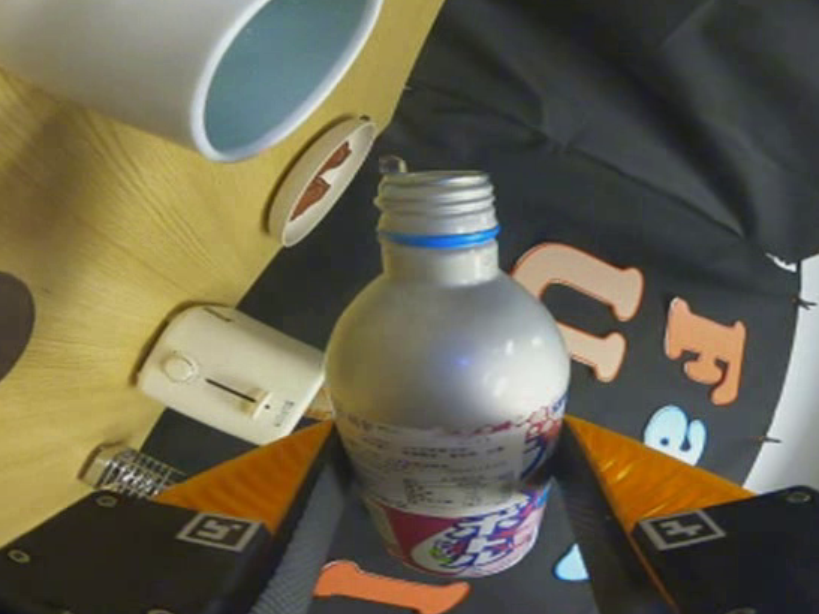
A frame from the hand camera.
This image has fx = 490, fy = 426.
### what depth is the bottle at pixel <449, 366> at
Roughly 0.102 m.

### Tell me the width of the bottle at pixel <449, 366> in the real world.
Roughly 0.060 m.

